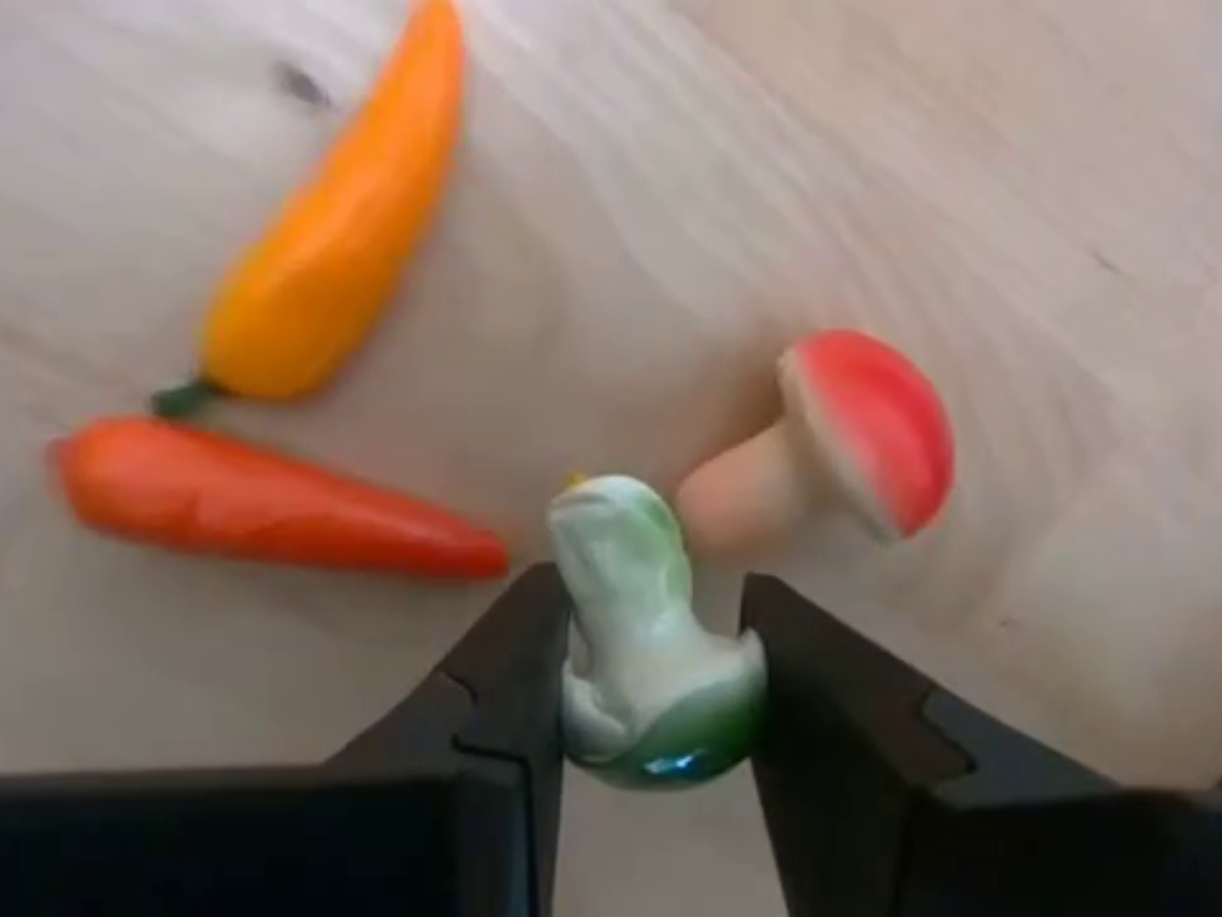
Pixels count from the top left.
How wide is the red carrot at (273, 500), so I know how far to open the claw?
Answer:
1.2 centimetres.
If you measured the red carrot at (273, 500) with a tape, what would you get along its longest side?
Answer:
5.3 centimetres.
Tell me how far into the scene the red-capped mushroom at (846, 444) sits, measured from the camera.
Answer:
9.1 centimetres.
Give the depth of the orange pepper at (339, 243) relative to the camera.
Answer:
8.8 centimetres.
